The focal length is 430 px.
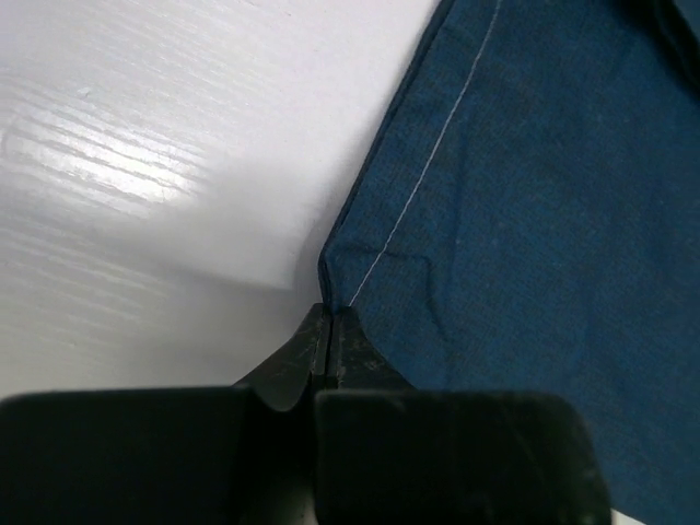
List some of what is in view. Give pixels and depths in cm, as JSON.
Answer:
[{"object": "cloth", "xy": [525, 219], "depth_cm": 17.4}]

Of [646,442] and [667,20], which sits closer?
[667,20]

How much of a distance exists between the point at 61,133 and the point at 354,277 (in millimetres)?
101

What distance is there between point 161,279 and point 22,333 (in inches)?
1.66

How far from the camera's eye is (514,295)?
0.18 meters

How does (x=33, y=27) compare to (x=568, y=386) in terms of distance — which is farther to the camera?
(x=568, y=386)

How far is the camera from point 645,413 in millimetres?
208

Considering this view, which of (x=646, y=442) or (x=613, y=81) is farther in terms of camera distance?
(x=646, y=442)

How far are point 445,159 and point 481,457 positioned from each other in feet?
0.47

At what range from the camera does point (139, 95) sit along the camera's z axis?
0.13 metres

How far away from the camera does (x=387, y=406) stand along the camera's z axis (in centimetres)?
3.3

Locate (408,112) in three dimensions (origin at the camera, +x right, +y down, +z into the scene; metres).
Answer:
(0.020, -0.057, 0.155)

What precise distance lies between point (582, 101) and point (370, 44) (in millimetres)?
93

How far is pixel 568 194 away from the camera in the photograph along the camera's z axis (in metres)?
0.18

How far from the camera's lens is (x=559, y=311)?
0.18m

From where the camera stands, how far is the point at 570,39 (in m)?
0.17

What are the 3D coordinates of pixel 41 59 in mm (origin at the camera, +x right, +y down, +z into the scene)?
(-90, -61, 123)

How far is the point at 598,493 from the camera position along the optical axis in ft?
0.10
